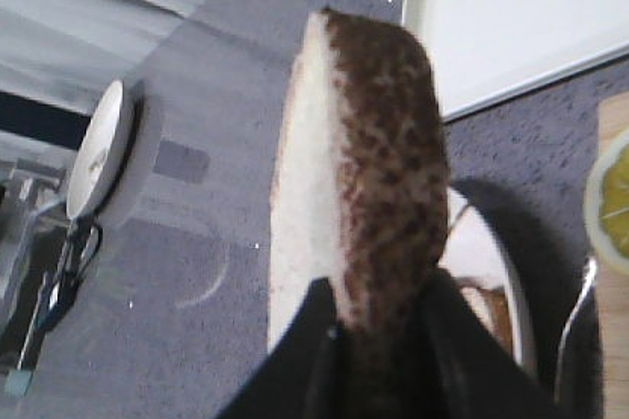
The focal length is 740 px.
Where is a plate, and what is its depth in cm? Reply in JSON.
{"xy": [100, 155], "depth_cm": 108.7}
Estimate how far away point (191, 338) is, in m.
0.61
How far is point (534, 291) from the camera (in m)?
0.31
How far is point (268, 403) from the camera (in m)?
0.08
